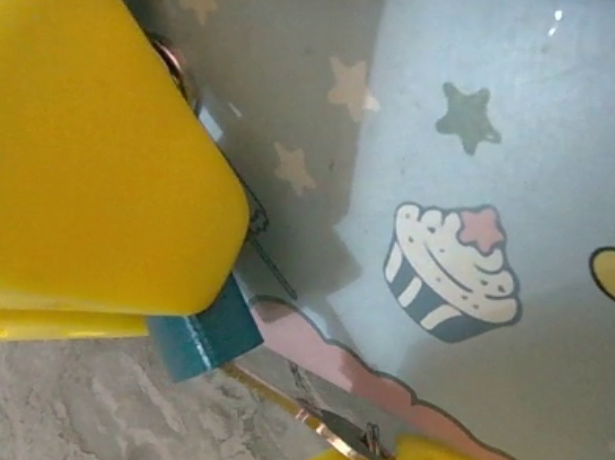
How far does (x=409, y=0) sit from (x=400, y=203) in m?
0.02

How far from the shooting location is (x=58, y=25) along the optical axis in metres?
0.06

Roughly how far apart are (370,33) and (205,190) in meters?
0.03

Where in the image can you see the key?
[305, 415]

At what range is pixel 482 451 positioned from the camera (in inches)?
3.06

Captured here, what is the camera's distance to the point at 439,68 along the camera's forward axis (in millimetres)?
60

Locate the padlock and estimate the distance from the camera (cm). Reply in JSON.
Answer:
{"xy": [217, 332], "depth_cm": 8.3}

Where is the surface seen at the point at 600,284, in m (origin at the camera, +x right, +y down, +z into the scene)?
(0.029, 0.006, 0.059)

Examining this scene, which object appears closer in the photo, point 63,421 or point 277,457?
point 277,457

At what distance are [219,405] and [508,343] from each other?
107 mm

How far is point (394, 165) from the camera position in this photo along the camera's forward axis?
68 mm

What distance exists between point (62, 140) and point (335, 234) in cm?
3.4

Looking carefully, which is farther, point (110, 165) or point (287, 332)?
point (287, 332)

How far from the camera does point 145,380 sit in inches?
6.73

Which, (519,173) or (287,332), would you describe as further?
(287,332)

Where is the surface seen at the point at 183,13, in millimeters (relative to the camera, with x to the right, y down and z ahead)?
(-15, -26, 77)

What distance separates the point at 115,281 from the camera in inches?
2.64

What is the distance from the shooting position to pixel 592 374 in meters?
0.06

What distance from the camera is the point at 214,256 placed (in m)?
0.08
